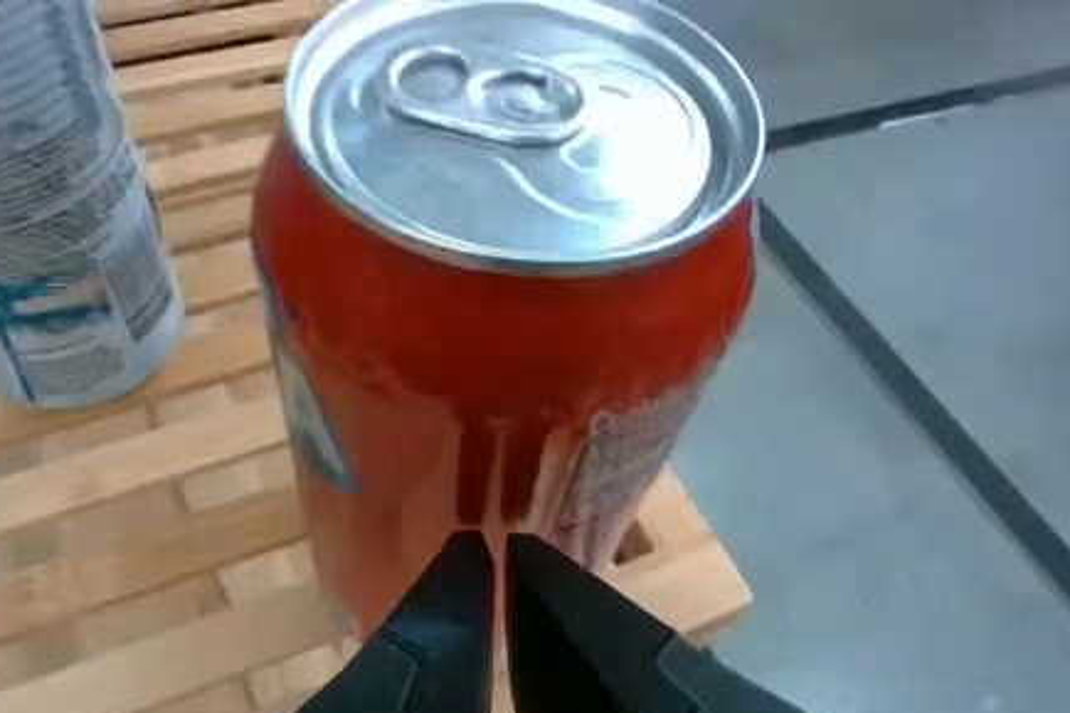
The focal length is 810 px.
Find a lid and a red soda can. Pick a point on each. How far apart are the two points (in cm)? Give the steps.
Lid: at (531, 131), depth ≈ 8.8 cm
Red soda can: at (504, 208), depth ≈ 8.3 cm
Gap across the image ≈ 1.0 cm
Depth gap = 8.8 - 8.3 = 0.5 cm
Distance = √(gap across the image² + depth gap²) = √(1.0² + 0.5²) = 1.1 cm
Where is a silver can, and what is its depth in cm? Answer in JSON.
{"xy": [28, 235], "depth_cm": 15.8}
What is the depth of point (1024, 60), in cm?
214.3
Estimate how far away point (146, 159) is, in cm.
27.3
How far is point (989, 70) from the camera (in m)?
2.108
